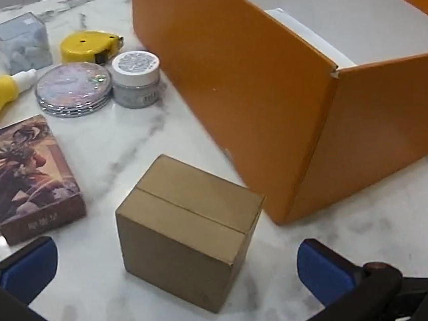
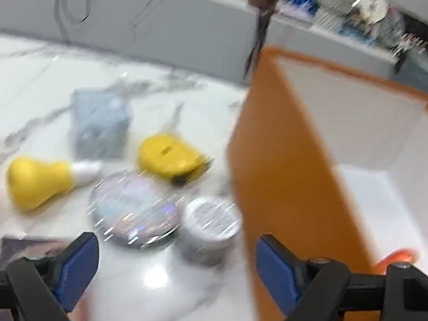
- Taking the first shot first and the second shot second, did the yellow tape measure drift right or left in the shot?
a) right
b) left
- a
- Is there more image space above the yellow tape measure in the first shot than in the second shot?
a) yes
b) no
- b
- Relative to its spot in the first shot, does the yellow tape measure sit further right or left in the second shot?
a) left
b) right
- b
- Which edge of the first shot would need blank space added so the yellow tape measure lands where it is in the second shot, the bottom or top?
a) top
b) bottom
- a
